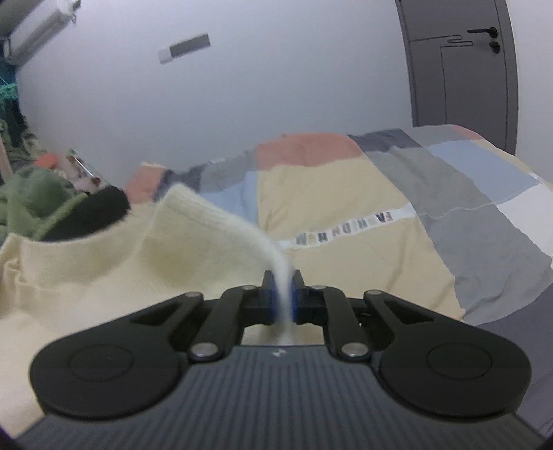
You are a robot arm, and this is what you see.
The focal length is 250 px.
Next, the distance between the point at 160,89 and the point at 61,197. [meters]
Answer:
1.12 meters.
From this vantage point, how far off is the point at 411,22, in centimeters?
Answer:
109 centimeters.
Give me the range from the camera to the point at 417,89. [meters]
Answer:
1.36 meters.
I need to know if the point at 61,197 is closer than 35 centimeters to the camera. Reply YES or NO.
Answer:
NO.
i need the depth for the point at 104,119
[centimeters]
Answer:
145 centimeters.
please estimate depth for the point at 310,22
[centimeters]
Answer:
124 centimeters.
